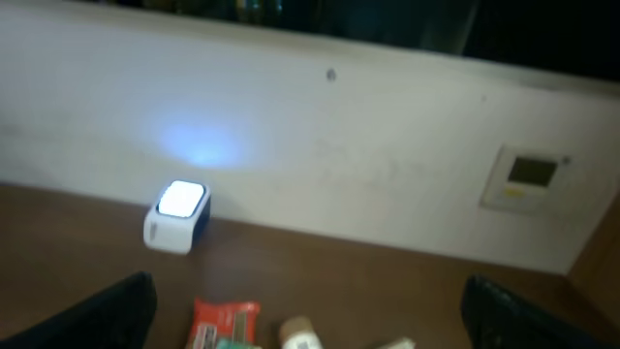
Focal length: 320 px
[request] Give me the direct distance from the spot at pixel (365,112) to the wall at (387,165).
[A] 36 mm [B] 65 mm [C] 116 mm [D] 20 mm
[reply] [C] 116 mm
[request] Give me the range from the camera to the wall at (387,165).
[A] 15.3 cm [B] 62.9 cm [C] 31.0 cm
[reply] [B] 62.9 cm
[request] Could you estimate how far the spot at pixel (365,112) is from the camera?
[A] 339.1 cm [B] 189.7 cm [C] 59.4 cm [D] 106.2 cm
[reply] [C] 59.4 cm
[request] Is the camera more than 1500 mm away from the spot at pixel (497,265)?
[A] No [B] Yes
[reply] [A] No
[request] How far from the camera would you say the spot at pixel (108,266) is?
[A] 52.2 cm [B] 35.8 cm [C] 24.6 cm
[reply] [A] 52.2 cm
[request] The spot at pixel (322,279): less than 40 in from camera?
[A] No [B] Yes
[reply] [B] Yes
